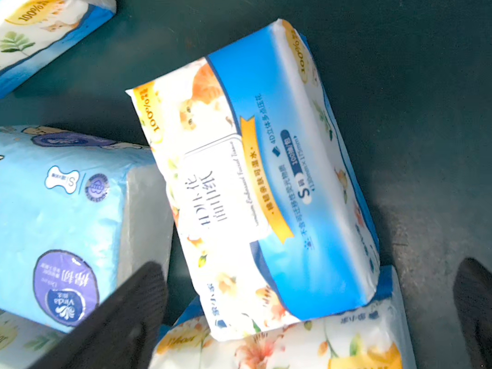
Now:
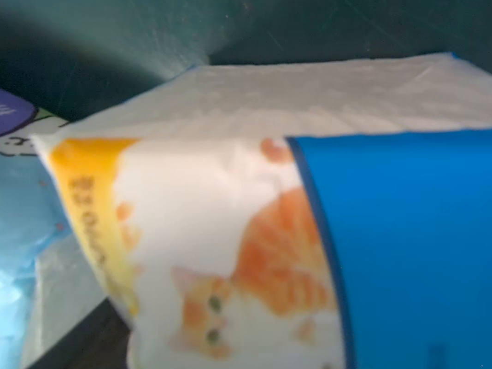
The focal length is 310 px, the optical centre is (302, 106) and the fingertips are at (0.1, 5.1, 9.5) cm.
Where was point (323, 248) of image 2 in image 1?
[215, 76]
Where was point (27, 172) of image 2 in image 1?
[118, 150]
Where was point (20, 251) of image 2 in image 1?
[119, 170]
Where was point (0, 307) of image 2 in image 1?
[112, 199]
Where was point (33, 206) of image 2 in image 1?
[123, 156]
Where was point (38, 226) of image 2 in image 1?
[126, 161]
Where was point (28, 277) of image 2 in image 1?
[123, 183]
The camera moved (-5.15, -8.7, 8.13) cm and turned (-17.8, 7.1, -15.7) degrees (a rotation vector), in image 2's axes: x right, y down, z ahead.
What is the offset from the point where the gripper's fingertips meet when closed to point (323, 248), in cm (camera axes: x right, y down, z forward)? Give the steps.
In image 1: (215, 76)
Lens distortion: small
Without the rotation = (215, 76) rotated by (17.8, -7.1, 15.7) degrees = (189, -63)
Parallax in y = -63 - 248 = -311 px
Pixels from centre = -63 - 106 = -169 px
Depth = (focal length * move down - pixels from centre * move ahead) / parallax = (310 * (-8.7) - (-169) * 8.13) / (-311) = (-2697 - (-1373.97)) / (-311) = -1323.03 / (-311) = 4.3 cm
Right of the camera ~ 0.3 cm
Down from the camera ~ 1.8 cm
From the fingertips = (right, down, depth) - fingertips = (0.3, 1.8, 4.3) - (0.1, 5.1, 9.5) = (0.2, -3.3, -5.2) cm
Would closing now pinch that exact spot? no
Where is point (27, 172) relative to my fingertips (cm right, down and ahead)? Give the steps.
In image 1: (118, 150)
Lens distortion: small
Without the rotation = (118, 150) rotated by (17.8, -7.1, 15.7) degrees = (63, -11)
Parallax in y = -11 - 172 = -183 px
Pixels from centre = -11 - 106 = -117 px
Depth = (focal length * move down - pixels from centre * move ahead) / parallax = (310 * (-8.7) - (-117) * 8.13) / (-183) = (-2697 - (-951.21)) / (-183) = -1745.79 / (-183) = 9.5 cm
Right of the camera = (x - centre x) * depth / focal length = (27 - 302) * 9.5 / 310 = -8.4 cm
Down from the camera = (y - centre y) * depth / focal length = (172 - 106) * 9.5 / 310 = 2.0 cm
From the fingertips = (right, down, depth) - fingertips = (-8.4, 2.0, 9.5) - (0.1, 5.1, 9.5) = (-8.5, -3.1, 0.0) cm
Would closing now pinch that exact spot? no
